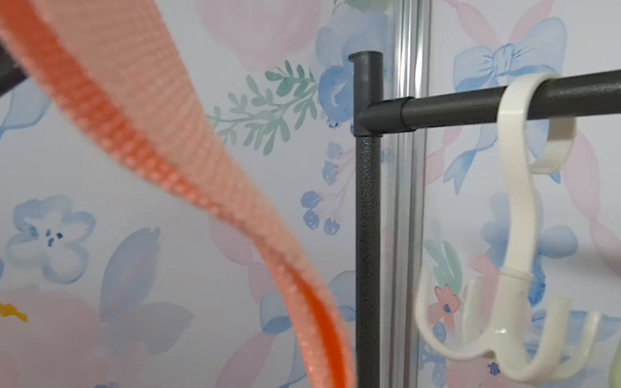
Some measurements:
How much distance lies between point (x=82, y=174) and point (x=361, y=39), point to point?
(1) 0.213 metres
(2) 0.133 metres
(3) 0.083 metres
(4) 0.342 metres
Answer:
4
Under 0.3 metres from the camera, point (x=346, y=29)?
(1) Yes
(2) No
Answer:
2
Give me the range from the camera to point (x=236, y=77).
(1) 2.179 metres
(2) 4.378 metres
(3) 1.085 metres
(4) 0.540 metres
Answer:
4
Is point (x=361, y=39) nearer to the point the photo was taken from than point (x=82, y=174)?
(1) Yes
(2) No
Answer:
2
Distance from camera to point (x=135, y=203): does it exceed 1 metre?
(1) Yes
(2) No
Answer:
2
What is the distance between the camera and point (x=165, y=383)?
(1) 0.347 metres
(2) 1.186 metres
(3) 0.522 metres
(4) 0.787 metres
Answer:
3
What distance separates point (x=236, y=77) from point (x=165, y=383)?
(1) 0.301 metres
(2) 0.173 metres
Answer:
1
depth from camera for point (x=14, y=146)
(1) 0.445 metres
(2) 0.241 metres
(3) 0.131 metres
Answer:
1
